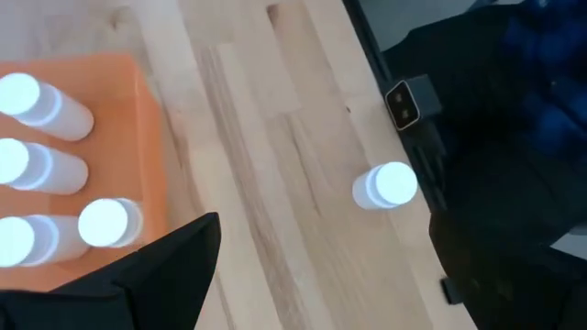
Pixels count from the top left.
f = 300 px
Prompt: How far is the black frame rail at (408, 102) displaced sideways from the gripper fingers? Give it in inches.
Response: To line the gripper up with the black frame rail at (408, 102), it needs to move 3.8 in right.

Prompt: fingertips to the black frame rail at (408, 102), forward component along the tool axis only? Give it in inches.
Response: To be level with the black frame rail at (408, 102), the gripper must still advance 7.5 in.

